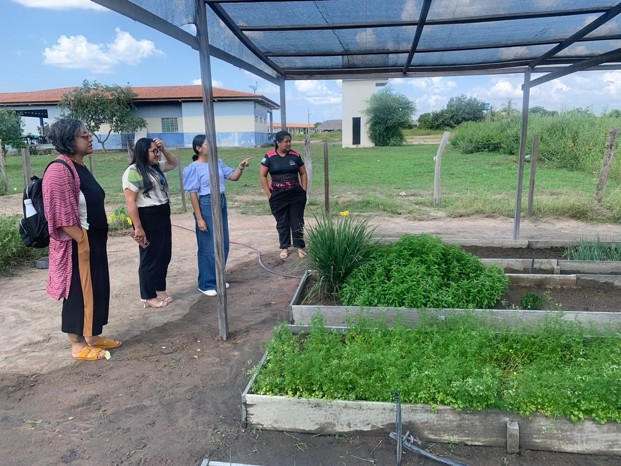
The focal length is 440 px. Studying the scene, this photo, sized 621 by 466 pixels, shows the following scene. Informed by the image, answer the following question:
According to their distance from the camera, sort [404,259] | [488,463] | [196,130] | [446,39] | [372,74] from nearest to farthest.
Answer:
[488,463], [404,259], [446,39], [372,74], [196,130]

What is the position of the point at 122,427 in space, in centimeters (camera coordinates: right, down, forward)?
(-126, 130, 292)

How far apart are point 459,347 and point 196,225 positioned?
3258 millimetres

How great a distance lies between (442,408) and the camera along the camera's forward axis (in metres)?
2.67

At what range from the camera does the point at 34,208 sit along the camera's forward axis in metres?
3.46

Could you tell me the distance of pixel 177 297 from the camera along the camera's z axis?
531 cm

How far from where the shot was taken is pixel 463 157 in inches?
1000

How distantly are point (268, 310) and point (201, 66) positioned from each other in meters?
2.58

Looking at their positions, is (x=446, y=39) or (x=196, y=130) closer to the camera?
(x=446, y=39)

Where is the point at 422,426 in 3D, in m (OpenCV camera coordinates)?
(0.70, 1.21, 2.71)

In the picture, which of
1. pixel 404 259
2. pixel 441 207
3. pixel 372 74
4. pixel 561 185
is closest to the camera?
pixel 404 259

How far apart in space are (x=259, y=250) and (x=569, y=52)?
5.38m

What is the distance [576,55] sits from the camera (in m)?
6.09

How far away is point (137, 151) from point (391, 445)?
352cm

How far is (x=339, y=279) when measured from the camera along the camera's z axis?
4.54 m

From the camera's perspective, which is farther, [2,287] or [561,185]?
[561,185]

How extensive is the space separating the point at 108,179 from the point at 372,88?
31.6 m

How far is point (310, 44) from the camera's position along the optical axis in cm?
559

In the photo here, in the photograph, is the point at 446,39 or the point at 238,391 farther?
the point at 446,39

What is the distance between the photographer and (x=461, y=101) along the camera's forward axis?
48219 millimetres

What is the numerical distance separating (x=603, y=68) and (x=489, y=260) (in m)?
3.20

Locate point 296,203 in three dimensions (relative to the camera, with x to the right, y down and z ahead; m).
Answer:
(-0.20, -0.43, 6.27)

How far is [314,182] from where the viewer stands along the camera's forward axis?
640 inches
